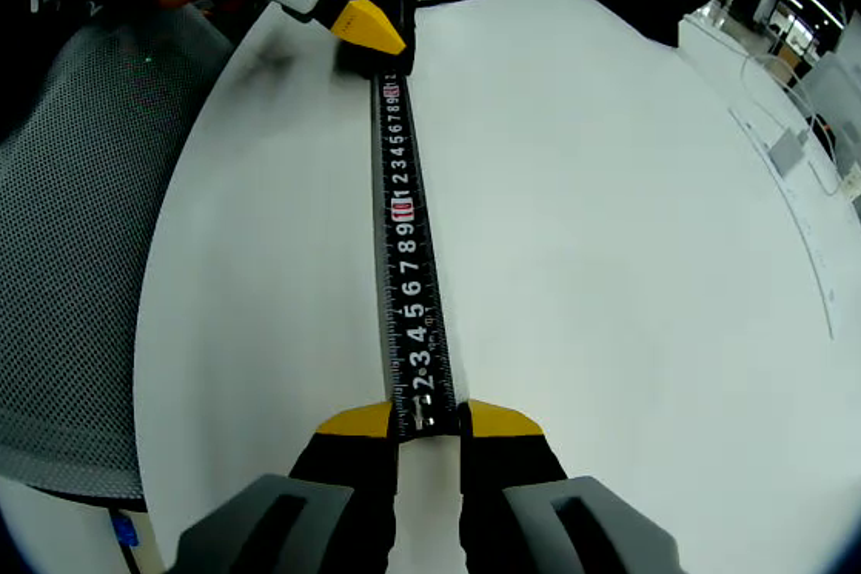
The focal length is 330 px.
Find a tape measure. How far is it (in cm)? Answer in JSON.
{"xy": [424, 403], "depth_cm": 10.6}
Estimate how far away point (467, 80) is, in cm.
21.7
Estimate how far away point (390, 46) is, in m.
0.192
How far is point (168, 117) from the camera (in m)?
0.212
